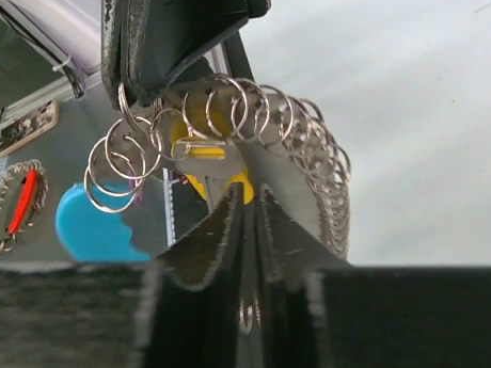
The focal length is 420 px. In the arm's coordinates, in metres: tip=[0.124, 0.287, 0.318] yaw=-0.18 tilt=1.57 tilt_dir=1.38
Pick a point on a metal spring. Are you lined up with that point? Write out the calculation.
Metal spring: at (255, 108)
Going straight down, the gripper lands at: (383, 361)
Offset right in the picture: about 0.009 m (measured in the arm's xy plane; from this camera angle, the point appears left of the landing spot)
Offset up in the picture: about 0.025 m
Picture right, in the arm's axes = (cos(yaw), sin(yaw)) = (cos(-0.18), sin(-0.18)) = (0.984, -0.179)
Picture up, in the arm's axes = (-sin(yaw), cos(yaw)) = (0.179, 0.984)
Move = offset right * picture right + offset up * picture up = 0.009 * (0.984, -0.179) + 0.025 * (0.179, 0.984) = (0.013, 0.023) m
Target = tip + move = (0.124, 0.287) + (0.013, 0.023) = (0.137, 0.310) m
Distance to move = sqrt(0.013^2 + 0.023^2) = 0.026 m
Lined up (within 0.02 m)? 0.026 >= 0.02, so no
